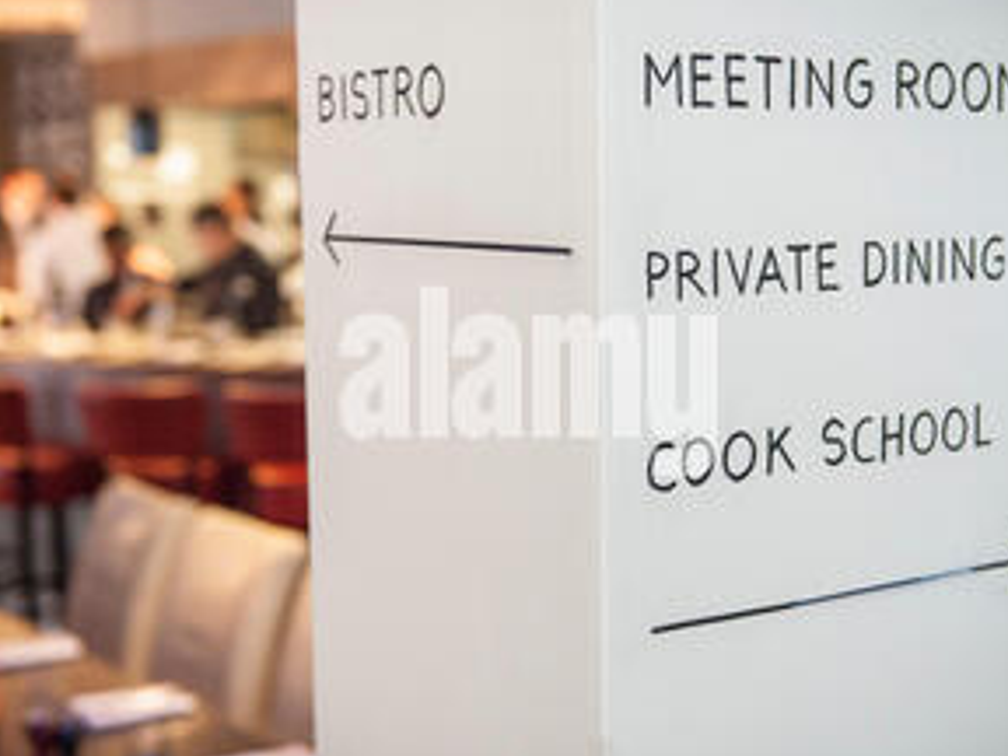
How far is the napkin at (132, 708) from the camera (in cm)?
315.0
